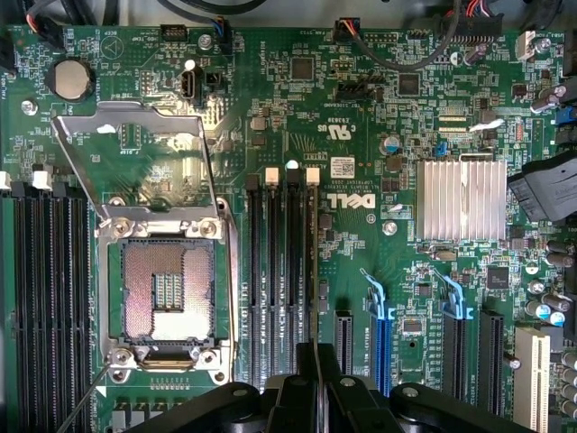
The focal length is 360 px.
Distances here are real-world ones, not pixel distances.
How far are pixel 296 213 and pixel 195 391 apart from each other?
11.6cm

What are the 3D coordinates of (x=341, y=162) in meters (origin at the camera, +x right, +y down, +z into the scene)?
(0.029, -0.032, 0.196)

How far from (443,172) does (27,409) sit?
0.862 ft

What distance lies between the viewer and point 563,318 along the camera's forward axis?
19.0 centimetres

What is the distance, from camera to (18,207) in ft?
0.624

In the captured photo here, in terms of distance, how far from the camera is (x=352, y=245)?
0.197 metres

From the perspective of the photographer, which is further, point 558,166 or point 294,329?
point 294,329

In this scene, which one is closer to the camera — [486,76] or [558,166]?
[558,166]

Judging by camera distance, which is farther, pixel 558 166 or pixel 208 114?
pixel 208 114

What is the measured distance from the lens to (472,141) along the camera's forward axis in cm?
19.5

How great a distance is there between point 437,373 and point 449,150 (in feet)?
0.414

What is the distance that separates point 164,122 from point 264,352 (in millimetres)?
130

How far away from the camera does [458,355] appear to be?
0.196m

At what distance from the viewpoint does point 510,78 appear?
19.4 centimetres

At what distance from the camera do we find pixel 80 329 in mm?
195

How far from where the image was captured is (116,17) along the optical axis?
20.8 centimetres

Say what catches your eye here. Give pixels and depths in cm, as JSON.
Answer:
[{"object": "finned heatsink", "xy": [462, 201], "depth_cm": 18.6}]

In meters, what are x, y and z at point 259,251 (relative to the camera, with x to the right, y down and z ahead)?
(-0.016, 0.017, 0.195)
